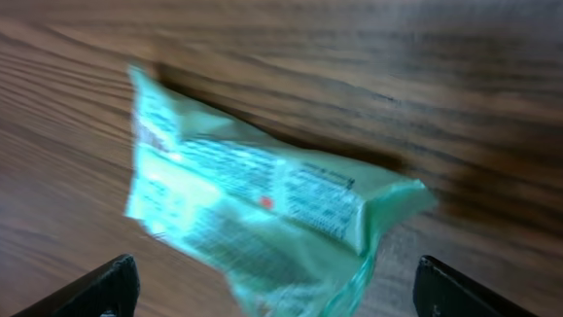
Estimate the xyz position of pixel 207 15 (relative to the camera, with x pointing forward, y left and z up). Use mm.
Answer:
(129, 31, 59)

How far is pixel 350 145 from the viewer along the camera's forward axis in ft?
0.391

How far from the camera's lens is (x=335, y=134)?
12.0cm

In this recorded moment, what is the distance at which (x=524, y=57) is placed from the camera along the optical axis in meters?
0.090

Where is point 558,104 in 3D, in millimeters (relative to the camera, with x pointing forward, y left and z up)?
(90, -78, 15)

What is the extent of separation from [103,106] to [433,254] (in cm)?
17.8

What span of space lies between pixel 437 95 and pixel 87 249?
24.8cm

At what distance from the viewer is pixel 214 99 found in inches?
5.51

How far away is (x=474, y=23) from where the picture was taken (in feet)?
0.303

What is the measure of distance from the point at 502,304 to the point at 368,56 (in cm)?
7.9

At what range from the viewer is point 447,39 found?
3.79 inches

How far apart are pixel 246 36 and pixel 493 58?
3.32 inches

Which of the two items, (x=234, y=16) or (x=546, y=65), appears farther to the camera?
(x=234, y=16)

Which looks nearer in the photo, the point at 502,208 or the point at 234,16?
the point at 502,208

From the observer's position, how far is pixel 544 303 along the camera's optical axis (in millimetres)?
106

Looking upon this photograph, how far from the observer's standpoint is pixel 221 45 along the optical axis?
0.428 feet

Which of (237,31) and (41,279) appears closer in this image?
(237,31)

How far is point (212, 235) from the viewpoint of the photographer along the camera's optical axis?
13.1 centimetres

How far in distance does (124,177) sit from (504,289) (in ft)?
0.617

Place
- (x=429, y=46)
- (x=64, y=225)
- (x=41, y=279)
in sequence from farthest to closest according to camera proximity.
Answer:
(x=41, y=279) > (x=64, y=225) > (x=429, y=46)

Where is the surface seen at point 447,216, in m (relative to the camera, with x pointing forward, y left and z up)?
(0.111, -0.058, -0.020)

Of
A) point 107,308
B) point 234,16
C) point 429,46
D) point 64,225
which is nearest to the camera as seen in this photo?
point 107,308

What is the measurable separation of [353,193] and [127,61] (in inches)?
5.10
